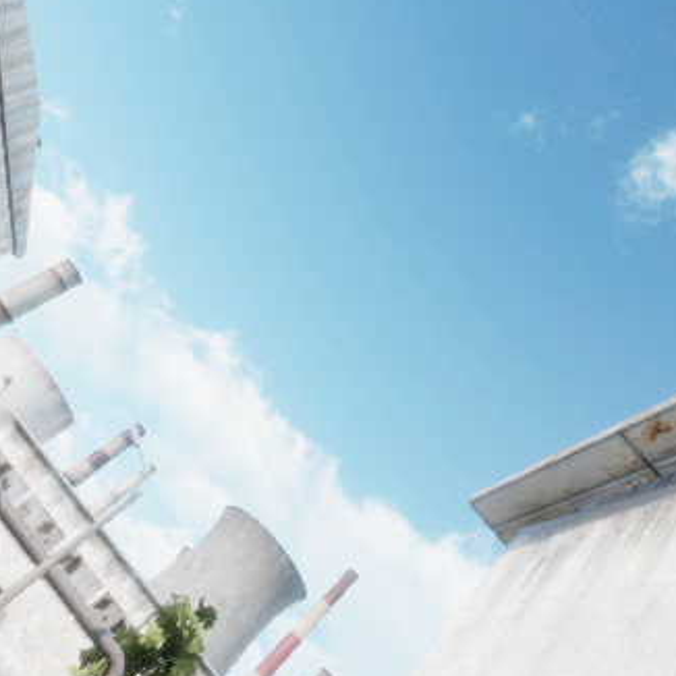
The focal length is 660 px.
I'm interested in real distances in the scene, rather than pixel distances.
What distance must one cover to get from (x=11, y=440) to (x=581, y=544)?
157ft

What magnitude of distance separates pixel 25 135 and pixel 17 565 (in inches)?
1260

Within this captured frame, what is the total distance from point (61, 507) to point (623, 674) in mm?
47933

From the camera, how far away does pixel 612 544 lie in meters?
6.25

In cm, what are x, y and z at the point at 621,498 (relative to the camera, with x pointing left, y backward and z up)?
(-295, -692, -162)

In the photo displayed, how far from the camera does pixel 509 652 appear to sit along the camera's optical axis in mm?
6091

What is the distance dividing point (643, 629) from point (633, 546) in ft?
3.89

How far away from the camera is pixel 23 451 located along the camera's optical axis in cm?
4745

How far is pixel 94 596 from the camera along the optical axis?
45.6 m

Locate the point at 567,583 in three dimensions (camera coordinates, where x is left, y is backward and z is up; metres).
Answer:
(-2.15, -6.31, -2.25)

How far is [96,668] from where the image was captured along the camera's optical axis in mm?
28664

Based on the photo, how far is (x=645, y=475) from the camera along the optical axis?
6.75 meters

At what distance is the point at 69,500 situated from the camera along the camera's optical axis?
47.3 meters

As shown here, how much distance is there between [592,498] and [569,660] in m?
2.48

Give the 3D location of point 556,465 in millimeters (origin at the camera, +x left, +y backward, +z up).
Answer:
(-2467, -7482, -1385)

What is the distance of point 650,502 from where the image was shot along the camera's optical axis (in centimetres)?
636

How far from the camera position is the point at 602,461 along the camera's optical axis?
7.03 m
